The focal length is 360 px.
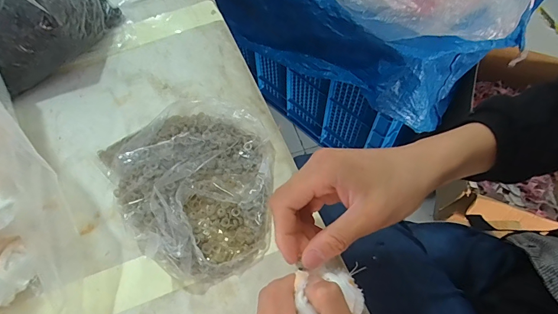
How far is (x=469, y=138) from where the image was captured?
0.953 feet

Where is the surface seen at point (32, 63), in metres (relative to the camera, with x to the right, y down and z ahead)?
(-0.273, -0.103, 0.420)

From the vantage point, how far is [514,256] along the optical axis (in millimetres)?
450

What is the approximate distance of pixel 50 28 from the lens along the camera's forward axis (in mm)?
406

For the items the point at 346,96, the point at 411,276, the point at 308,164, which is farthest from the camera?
the point at 346,96

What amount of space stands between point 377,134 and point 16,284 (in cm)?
82.6

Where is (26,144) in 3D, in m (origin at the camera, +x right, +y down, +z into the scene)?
(-0.200, -0.010, 0.298)

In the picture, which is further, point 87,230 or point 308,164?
point 87,230

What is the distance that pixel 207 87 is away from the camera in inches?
17.36

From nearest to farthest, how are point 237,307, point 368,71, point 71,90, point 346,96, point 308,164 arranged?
point 308,164 → point 237,307 → point 71,90 → point 368,71 → point 346,96

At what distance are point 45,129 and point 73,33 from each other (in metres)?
0.113

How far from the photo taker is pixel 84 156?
407 mm

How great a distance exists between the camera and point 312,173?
26.0cm

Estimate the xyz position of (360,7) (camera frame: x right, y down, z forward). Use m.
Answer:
(0.162, -0.294, 0.715)

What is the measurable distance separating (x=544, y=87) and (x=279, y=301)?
0.999 ft

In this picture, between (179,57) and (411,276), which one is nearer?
(411,276)

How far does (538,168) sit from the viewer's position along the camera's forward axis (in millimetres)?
317

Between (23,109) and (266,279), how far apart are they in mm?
348

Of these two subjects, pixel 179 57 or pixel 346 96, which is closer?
pixel 179 57

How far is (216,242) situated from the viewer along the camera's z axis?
34.7 centimetres

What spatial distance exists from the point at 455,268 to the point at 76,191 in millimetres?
450

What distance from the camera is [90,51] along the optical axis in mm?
475

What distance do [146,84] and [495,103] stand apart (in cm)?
37.9
